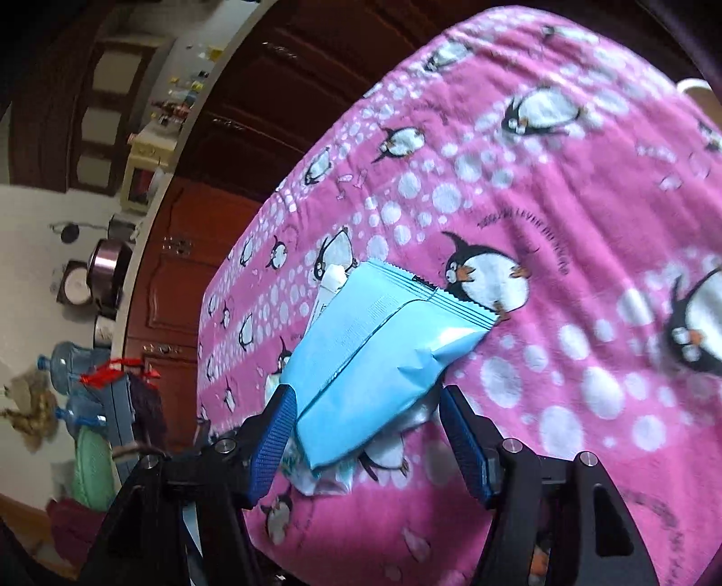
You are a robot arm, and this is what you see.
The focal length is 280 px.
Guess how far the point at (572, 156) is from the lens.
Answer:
From the lens, the point at (572, 156) is about 0.091 m away.
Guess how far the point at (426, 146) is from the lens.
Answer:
From the lens, the point at (426, 146) is about 0.168 m away.
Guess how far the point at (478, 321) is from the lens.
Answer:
From the lens, the point at (478, 321) is about 0.117 m away.
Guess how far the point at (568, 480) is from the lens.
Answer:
From the lens, the point at (568, 480) is about 0.056 m away.
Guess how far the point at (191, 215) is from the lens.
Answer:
From the lens, the point at (191, 215) is about 1.027 m away.
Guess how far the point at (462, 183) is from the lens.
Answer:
From the lens, the point at (462, 183) is about 0.144 m away.
